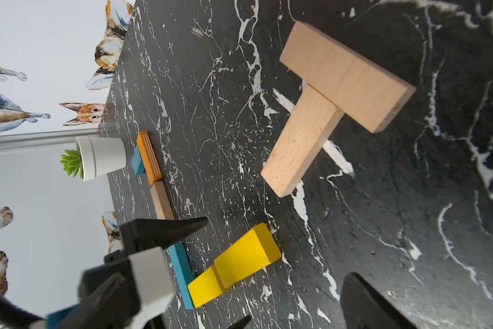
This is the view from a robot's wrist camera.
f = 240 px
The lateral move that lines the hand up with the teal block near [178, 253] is 8.9 cm to the left.
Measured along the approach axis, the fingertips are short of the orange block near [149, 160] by 29.7 cm.
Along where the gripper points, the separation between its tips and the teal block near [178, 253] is 19.3 cm.
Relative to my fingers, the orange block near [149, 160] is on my left.
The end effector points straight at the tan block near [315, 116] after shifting 4.8 cm to the right and 3.8 cm up.
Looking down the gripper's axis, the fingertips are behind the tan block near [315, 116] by 7.8 cm.
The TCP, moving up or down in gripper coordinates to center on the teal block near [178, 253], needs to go 20.4 cm down.
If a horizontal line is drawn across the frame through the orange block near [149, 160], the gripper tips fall below it.
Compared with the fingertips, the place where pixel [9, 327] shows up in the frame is lower.
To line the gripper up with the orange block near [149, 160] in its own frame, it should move 15.2 cm to the left and 11.3 cm down.
